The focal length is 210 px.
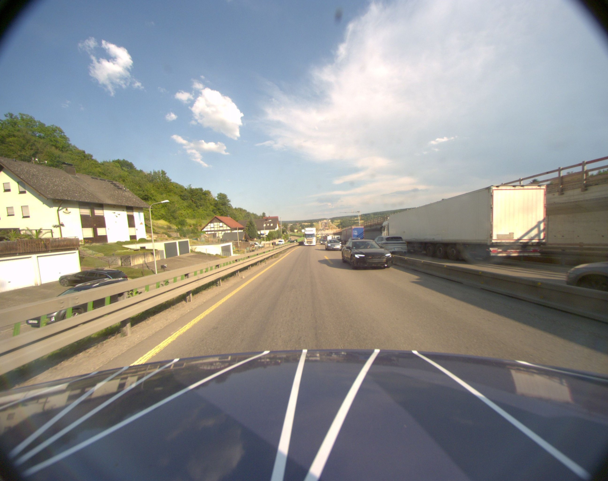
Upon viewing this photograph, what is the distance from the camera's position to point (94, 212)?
28.7 metres

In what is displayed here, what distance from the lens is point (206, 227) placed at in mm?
66650

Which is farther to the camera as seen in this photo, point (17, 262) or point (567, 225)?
point (17, 262)

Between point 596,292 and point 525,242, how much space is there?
24.6ft

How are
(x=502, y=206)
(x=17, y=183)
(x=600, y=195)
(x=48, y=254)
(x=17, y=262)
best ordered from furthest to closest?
(x=17, y=183) > (x=48, y=254) > (x=17, y=262) > (x=600, y=195) > (x=502, y=206)

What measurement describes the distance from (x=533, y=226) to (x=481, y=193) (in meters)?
2.60

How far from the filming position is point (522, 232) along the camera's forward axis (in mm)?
10068

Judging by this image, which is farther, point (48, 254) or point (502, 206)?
point (48, 254)

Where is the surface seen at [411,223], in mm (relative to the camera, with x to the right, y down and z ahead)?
(9282, -1708, 18687)

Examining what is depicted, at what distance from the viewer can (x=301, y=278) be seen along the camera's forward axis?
9.05m

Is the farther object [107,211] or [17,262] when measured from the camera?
[107,211]

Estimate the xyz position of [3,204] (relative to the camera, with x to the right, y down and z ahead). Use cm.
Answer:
(-3543, -443, 2505)

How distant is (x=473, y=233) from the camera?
11.6 meters

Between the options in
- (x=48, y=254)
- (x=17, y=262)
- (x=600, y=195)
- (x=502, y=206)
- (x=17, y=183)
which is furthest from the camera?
(x=17, y=183)

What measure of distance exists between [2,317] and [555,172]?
33725 millimetres

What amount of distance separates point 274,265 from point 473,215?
11694 mm

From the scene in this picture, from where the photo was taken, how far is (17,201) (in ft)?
81.5

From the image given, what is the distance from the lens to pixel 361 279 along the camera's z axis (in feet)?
28.4

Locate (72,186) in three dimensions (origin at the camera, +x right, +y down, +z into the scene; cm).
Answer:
(-3038, -734, 2783)

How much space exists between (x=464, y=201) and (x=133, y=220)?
43.0 metres

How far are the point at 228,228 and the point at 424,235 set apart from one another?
59.5 metres

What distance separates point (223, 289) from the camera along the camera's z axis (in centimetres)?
771

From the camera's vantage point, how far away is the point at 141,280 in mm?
20076
